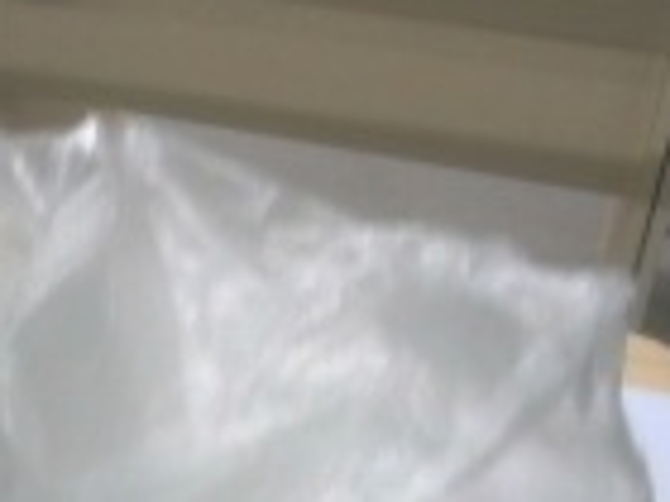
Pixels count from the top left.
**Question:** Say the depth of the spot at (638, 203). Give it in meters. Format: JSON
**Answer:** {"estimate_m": 1.733}

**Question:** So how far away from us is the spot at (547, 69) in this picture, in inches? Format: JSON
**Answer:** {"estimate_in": 65.9}

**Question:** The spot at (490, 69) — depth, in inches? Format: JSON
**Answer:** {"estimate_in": 66.7}

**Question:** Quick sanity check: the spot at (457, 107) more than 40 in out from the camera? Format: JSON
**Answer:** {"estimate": true}

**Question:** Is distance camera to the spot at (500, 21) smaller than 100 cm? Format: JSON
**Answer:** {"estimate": false}

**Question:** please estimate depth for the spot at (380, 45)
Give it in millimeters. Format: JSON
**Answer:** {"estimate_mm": 1716}

